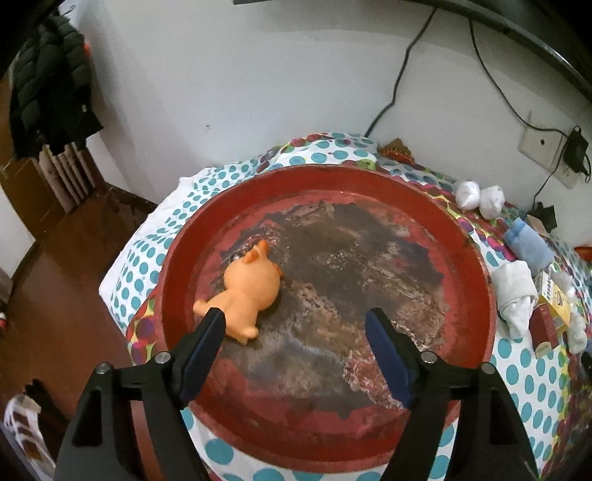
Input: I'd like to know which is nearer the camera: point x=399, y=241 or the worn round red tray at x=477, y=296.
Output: The worn round red tray at x=477, y=296.
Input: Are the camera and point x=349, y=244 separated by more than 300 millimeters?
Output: Nope.
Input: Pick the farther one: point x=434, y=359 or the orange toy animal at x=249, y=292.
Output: The orange toy animal at x=249, y=292.
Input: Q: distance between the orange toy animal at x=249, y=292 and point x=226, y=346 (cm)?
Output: Around 5.9 centimeters.
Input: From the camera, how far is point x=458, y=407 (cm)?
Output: Around 10.3 centimeters.
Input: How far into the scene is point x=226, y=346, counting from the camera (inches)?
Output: Around 7.1 inches.
